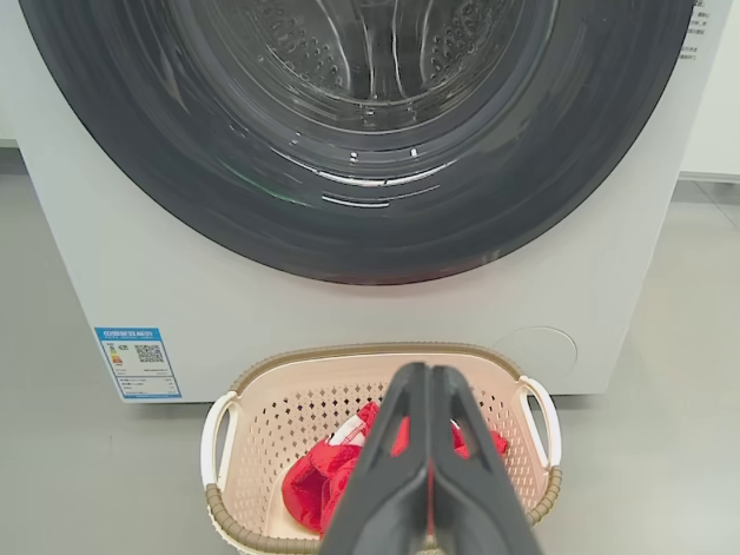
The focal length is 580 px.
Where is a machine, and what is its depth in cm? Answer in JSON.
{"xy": [352, 71], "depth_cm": 50.0}
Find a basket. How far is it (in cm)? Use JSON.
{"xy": [284, 407], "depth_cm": 57.5}
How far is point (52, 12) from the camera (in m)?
0.38
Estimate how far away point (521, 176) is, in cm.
47.7
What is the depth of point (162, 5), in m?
0.42
